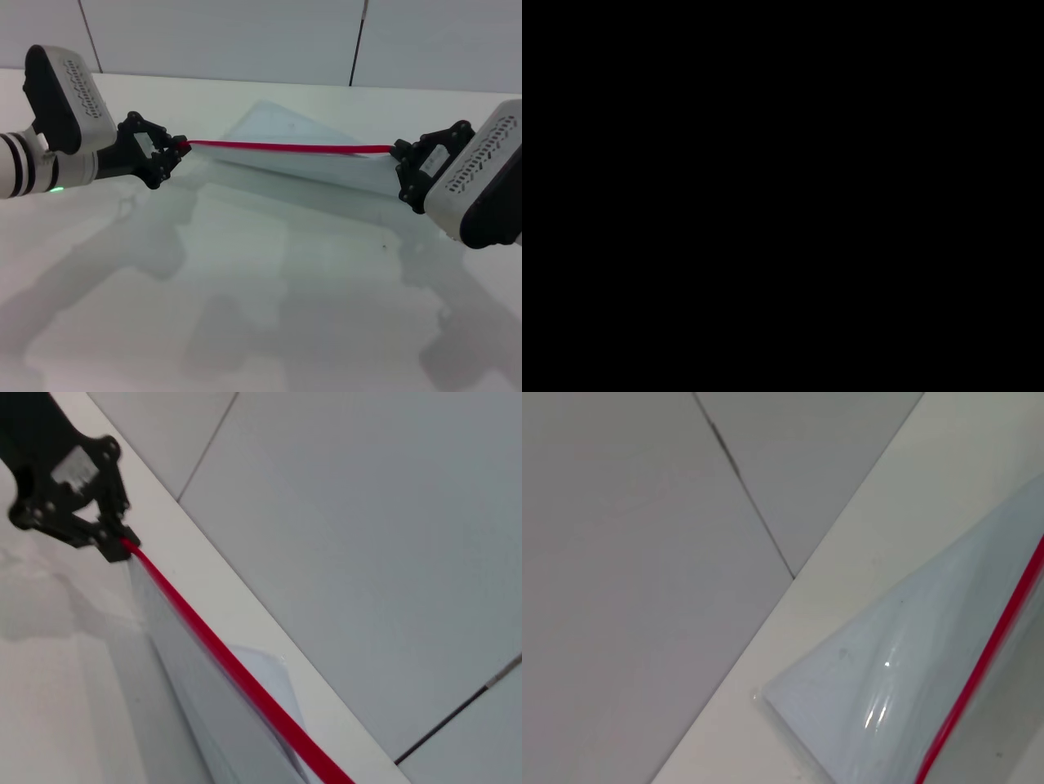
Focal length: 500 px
Which object lies further away from the lens, the bag seen at 905,677 or point 899,549?

point 899,549

So is point 901,552 further from the camera than 0.9 meters, would you say? Reply YES or NO.

NO

Give me the direct distance from point 899,549 to the bag seen at 905,677. (in meters)

approximately 0.122 meters

Which of these is closer to the viewer: point 568,656 or point 705,758?

point 568,656

How far off is point 720,594 from whoever took this picture, in meters?

approximately 0.382 meters

how far away is point 918,658 from the camera in this shot
(in meters)

approximately 0.397 meters

